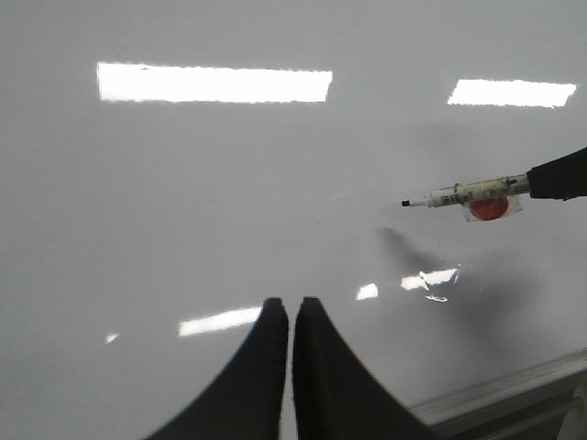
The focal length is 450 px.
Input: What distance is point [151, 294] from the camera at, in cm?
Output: Roughly 30.3 cm
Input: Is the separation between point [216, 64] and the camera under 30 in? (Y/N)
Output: Y
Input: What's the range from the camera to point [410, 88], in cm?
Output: Roughly 45.9 cm
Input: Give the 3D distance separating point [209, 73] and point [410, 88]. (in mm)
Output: Roughly 208 mm
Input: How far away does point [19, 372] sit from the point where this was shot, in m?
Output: Roughly 0.262 m
